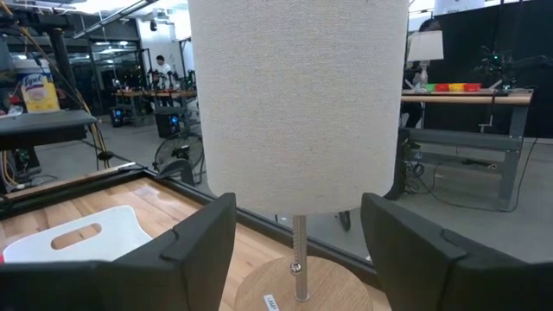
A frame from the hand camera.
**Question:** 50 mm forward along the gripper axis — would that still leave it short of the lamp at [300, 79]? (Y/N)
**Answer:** Y

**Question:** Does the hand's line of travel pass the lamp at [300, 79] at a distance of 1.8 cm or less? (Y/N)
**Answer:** N

